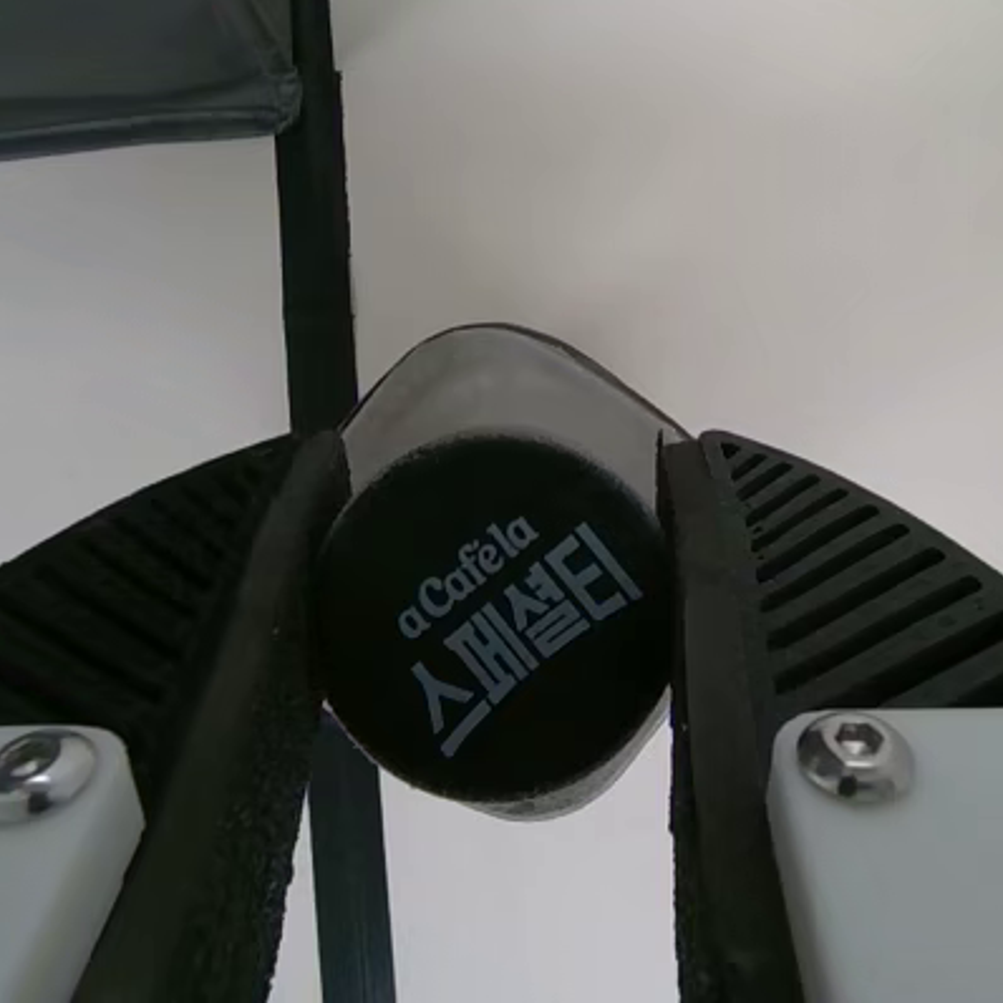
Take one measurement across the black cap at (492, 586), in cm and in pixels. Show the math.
Actual size: about 3.7 cm
Edges: (492, 434), (492, 802)
Size in pixels = 802 - 434 = 368 px
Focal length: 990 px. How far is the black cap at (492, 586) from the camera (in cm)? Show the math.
Distance = focal length * actual size / size in pixels = 990 * 3.7 / 368 = 10.0 cm
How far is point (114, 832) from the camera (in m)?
0.061
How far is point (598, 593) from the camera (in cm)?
9.9
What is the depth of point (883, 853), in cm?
5.7
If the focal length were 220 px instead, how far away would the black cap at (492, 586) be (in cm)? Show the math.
Distance = focal length * actual size / size in pixels = 220 * 3.7 / 368 = 2.2 cm
